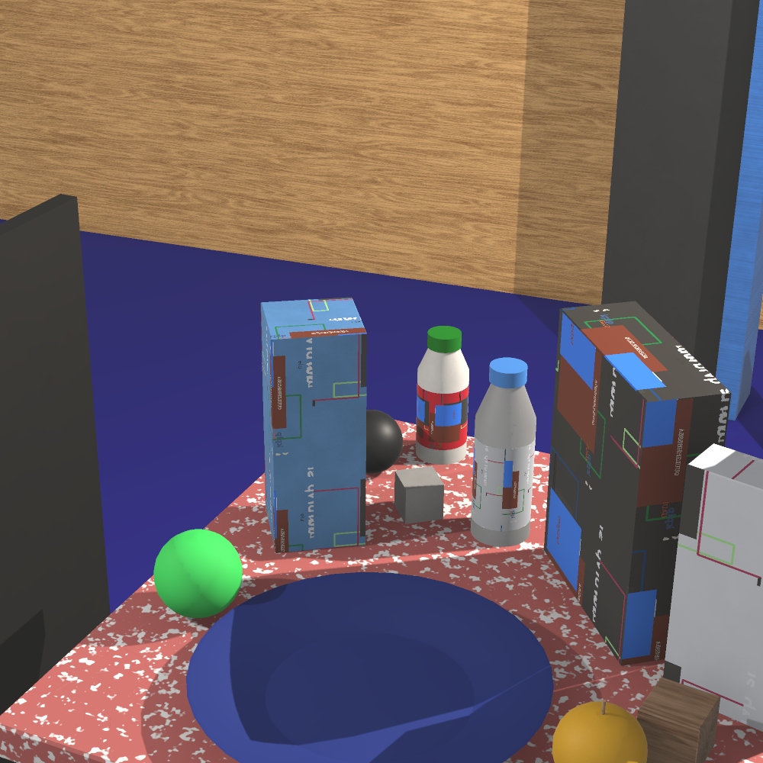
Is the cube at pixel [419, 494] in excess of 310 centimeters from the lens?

No

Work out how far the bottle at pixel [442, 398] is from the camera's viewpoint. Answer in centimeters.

136 centimeters

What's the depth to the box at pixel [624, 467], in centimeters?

107 centimeters

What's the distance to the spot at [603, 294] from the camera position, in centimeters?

324 centimeters

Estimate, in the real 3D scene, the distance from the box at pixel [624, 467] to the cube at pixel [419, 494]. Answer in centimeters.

26 centimeters

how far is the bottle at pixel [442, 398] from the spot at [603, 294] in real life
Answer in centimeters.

194 centimeters

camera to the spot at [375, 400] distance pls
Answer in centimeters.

320 centimeters

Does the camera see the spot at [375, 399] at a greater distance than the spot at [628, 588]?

Yes

